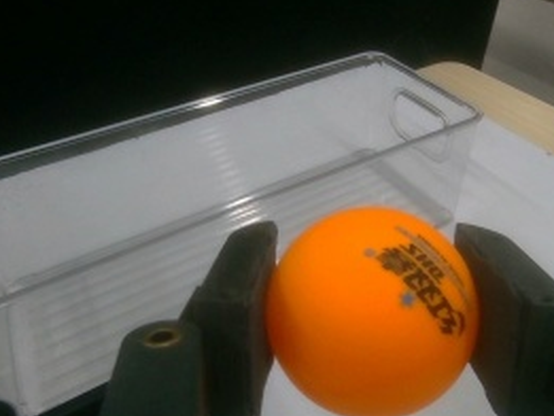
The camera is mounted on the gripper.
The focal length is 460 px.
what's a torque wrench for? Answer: It tightens bolts or nuts to a set torque.
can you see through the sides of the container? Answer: Yes, its sides are clear.
Measure how much further back point 461,168 is relative to the orange ping-pong ball at 370,315. Answer in a sentence. Answer: My estimate is 181 mm.
What margin of depth does point 389,92 have over point 347,313? Answer in a sentence. Answer: Depth difference is 227 mm.
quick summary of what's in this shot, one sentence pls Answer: A dark two-fingered gripper holds an orange ball with printed markings in front of a clear container on a white surface.
How far into the scene is the bin at 192,200, counting from the camera? Answer in a sentence. Answer: The depth is 295 mm.
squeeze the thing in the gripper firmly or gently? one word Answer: Gently
More than 60 mm between the camera and point 338,236? Answer: Yep
